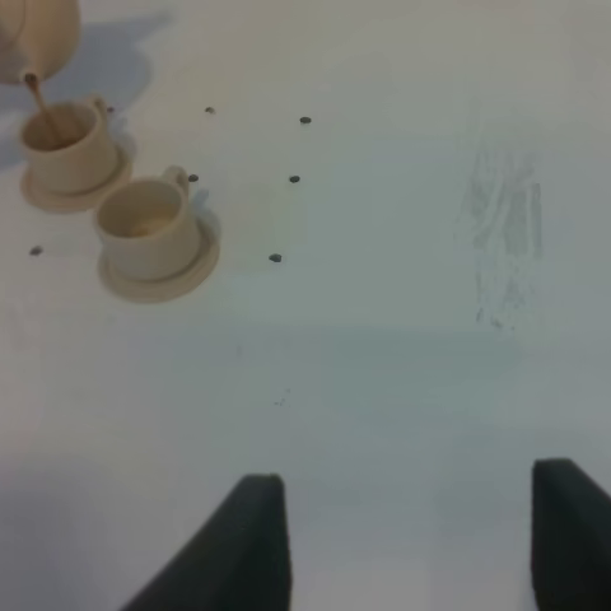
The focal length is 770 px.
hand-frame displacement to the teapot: left 20.3 centimeters, up 4.1 centimeters and forward 39.9 centimeters
